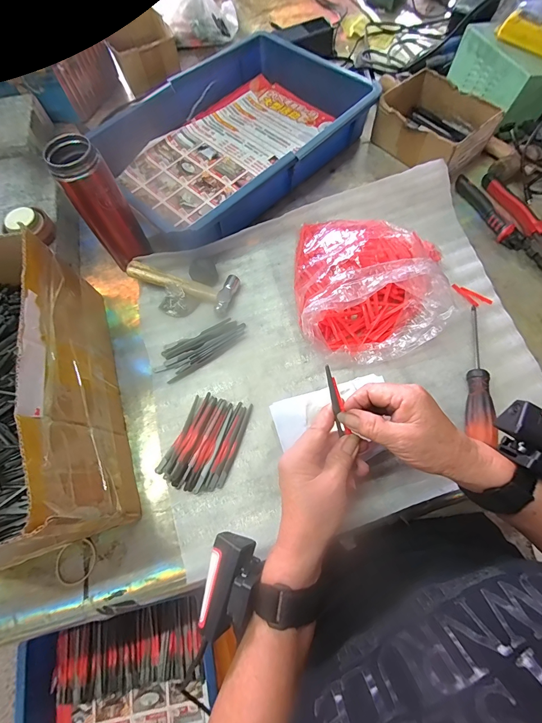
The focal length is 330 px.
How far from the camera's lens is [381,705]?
0.594ft

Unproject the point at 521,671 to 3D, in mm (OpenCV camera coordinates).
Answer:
(128, 158, 170)

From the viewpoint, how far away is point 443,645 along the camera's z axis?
199mm

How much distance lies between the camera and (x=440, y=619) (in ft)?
0.70

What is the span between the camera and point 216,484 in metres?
0.38

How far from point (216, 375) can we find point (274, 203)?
1.009 ft

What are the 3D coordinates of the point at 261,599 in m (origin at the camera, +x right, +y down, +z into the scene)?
(-0.007, 0.181, 0.254)

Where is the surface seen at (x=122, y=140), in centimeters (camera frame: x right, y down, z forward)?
(-25.9, -38.5, 58.2)

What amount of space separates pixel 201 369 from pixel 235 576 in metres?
0.25

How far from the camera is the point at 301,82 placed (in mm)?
641

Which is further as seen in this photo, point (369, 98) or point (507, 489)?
point (369, 98)

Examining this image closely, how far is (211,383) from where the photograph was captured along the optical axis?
17.04 inches

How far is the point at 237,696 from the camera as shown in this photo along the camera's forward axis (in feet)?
0.77

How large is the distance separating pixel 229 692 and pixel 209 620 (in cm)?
4.5

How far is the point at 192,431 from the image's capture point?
39.8 centimetres

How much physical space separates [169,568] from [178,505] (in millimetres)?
62

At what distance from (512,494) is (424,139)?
51.9 cm

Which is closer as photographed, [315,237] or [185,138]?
[315,237]

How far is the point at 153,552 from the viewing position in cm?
36.5

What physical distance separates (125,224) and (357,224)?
1.017 ft

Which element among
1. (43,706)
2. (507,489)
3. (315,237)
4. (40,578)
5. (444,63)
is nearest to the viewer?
(507,489)

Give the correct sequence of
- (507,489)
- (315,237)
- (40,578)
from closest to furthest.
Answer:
1. (507,489)
2. (40,578)
3. (315,237)
